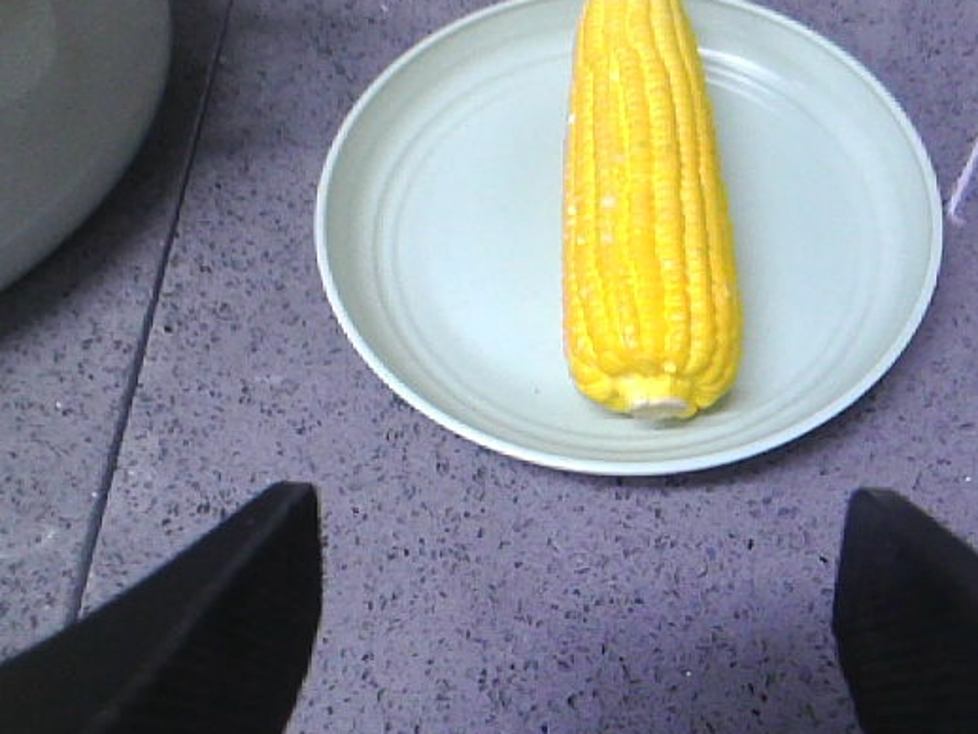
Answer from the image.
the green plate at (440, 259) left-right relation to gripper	left
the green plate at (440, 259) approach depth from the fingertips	0.192 m
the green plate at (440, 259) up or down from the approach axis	down
